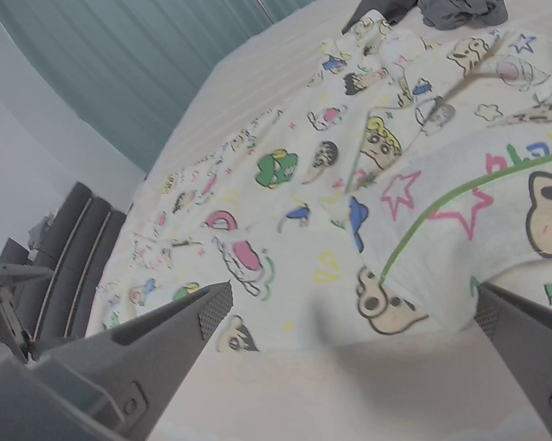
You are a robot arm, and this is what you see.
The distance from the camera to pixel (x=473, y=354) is 3 inches.
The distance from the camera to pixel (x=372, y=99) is 9 inches.
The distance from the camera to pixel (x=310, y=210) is 7 inches.
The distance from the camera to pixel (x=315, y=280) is 6 inches.
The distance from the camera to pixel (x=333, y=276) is 6 inches.
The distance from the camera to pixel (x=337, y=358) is 5 inches.
